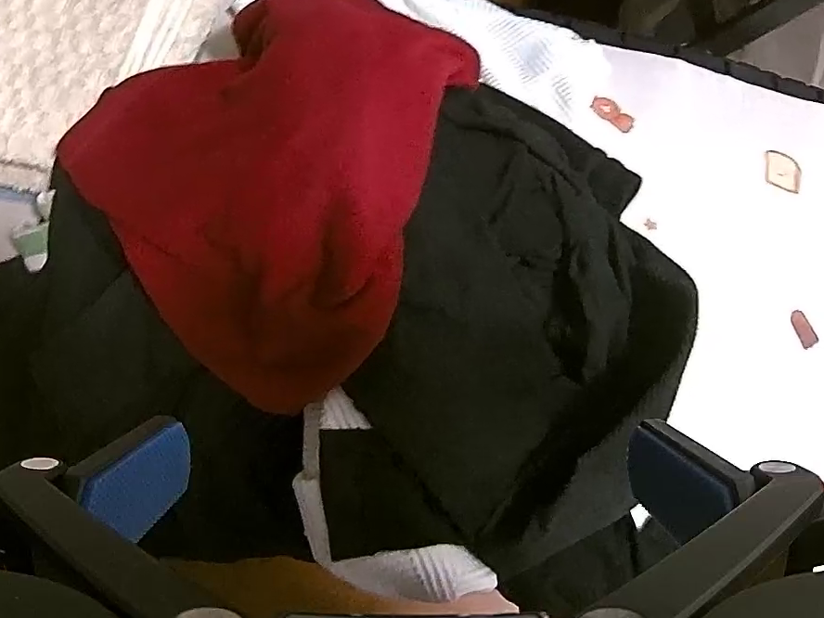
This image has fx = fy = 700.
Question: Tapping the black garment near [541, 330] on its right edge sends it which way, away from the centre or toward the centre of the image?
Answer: Toward the centre.

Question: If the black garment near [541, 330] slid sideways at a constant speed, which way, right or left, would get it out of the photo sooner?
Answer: Right.

